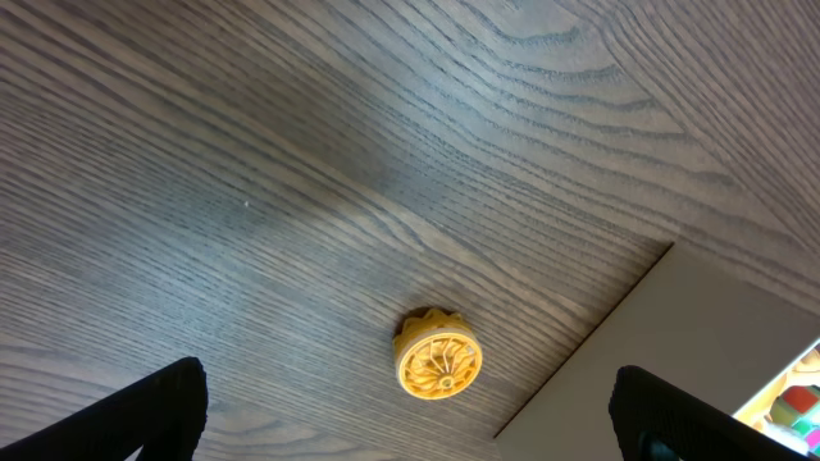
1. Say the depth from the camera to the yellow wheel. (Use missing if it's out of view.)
approx. 9.4 inches
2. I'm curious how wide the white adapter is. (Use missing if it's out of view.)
missing
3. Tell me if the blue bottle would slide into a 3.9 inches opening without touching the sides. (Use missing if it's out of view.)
missing
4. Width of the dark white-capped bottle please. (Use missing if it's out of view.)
missing
